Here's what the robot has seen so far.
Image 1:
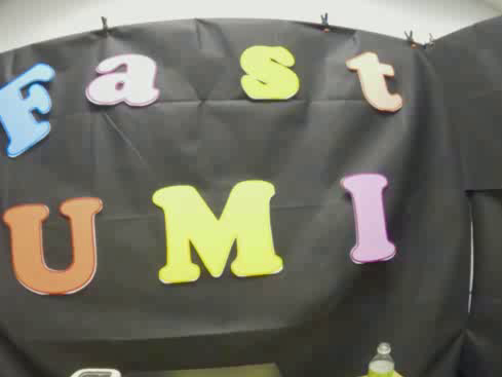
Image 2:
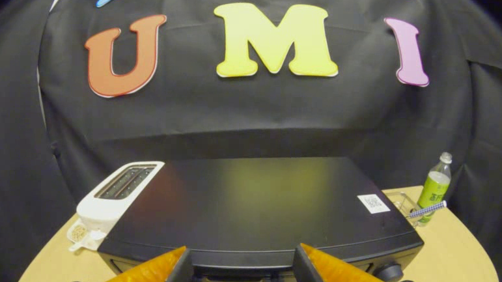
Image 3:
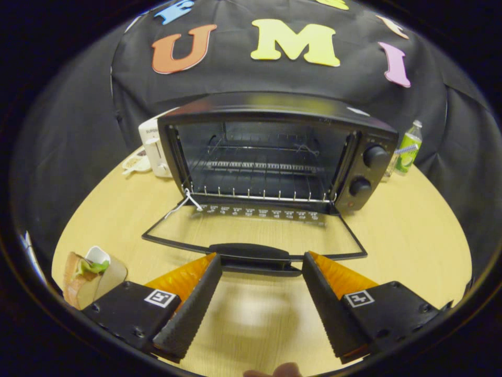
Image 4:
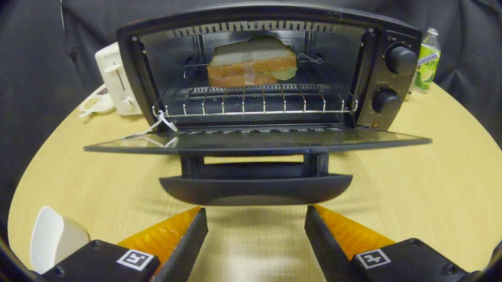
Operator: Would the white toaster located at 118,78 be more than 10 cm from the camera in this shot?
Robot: Yes
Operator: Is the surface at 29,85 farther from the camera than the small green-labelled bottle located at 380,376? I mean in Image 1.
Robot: Yes
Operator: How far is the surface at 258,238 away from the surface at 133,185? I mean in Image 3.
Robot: Approximately 36.0 cm
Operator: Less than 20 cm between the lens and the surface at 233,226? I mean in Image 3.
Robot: No
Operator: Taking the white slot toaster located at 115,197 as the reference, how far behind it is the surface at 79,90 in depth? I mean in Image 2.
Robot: Approximately 24.1 cm
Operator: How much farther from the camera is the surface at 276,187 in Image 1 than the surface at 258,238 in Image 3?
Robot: 73.8 cm
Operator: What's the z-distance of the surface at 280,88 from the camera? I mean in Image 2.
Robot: Approximately 56.5 cm
